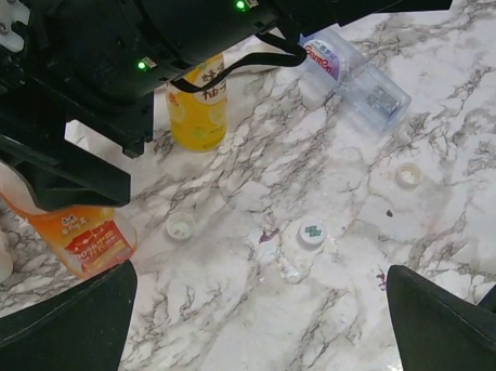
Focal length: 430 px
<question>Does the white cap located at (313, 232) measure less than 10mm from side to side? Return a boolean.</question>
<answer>false</answer>
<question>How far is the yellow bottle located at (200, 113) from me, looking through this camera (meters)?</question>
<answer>The camera is 0.437m from the yellow bottle located at (200, 113).</answer>
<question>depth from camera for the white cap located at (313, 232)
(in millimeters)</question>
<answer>The white cap located at (313, 232) sits about 470mm away.</answer>
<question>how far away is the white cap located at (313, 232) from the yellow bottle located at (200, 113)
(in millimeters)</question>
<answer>Looks like 174mm.</answer>
